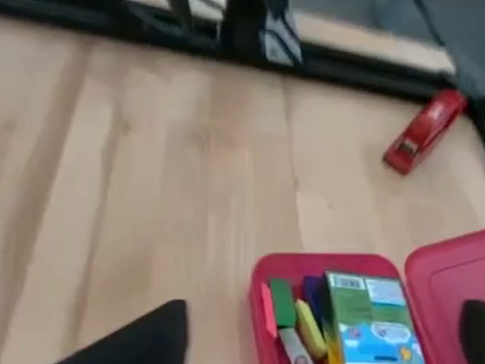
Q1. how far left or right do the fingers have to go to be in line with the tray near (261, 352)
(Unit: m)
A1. Left 0.026 metres

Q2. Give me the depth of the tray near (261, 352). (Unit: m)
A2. 0.362 metres

